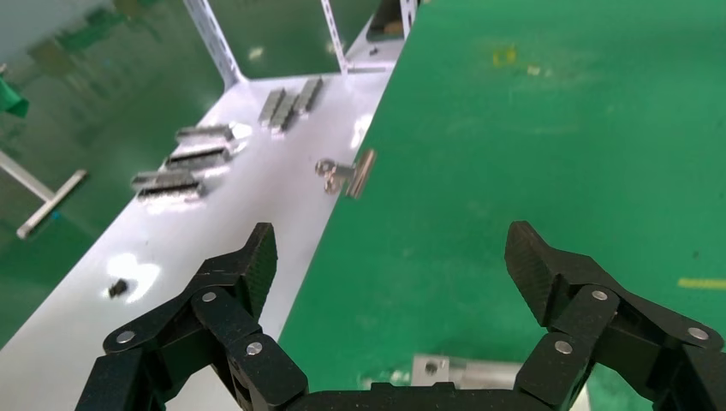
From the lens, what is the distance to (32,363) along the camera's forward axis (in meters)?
0.46

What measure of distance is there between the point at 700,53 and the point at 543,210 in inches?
11.72

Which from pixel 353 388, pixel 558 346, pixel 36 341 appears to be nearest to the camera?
pixel 558 346

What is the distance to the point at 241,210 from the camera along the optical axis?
0.54m

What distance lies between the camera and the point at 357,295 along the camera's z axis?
12.13 inches

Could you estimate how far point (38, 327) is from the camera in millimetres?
498

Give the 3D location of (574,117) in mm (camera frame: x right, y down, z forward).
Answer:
(224, -98, 393)

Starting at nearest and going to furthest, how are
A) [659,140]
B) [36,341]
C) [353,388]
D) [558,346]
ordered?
[558,346] < [353,388] < [659,140] < [36,341]

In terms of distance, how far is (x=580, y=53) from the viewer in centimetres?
46.4

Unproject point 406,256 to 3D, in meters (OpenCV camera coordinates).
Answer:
(0.037, 0.040, 0.323)

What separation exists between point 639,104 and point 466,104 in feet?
0.58

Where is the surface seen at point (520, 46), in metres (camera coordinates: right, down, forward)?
(0.212, -0.222, 0.502)

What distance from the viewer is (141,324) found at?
9.8 centimetres

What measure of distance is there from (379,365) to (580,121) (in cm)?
32.1

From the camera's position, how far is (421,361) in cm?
22.4

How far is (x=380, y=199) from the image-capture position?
14.69 inches

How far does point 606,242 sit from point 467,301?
0.12m

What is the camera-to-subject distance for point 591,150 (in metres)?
0.36

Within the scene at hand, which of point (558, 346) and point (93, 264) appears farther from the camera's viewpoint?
point (93, 264)

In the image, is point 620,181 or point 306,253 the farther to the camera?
point 306,253

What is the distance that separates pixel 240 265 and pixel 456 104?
38.8cm

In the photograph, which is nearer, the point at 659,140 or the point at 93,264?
the point at 659,140

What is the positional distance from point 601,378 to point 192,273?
0.45m
